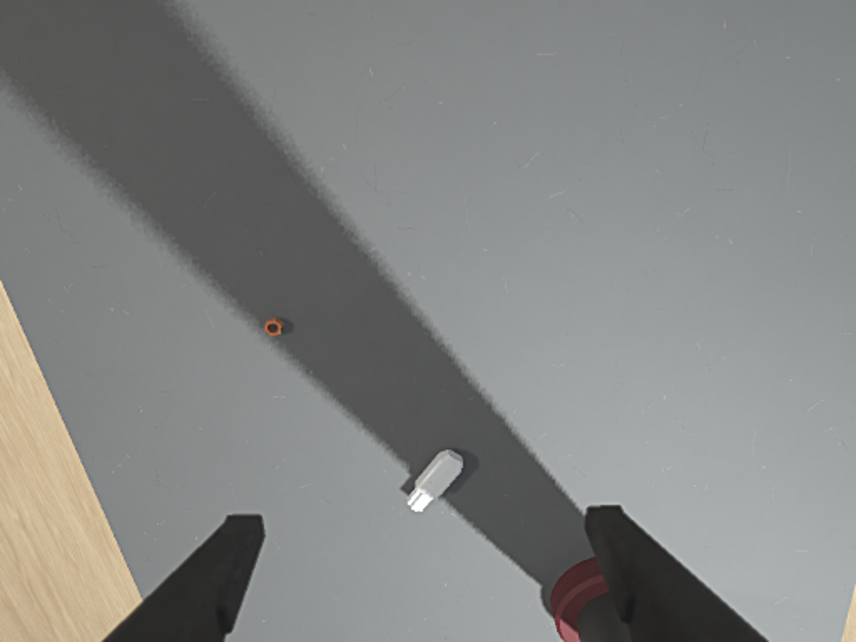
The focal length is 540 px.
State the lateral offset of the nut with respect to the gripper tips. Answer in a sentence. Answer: I need to move sideways to line up with the nut, and the move is 9.0 cm to the left.
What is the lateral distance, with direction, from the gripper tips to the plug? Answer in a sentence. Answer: The off-center distance of the plug from the gripper centerline is 1.0 cm to the right.
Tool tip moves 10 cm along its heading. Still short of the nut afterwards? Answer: Yes.
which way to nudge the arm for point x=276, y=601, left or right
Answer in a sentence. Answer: Aligning the TCP with point x=276, y=601 requires a shift to the left.
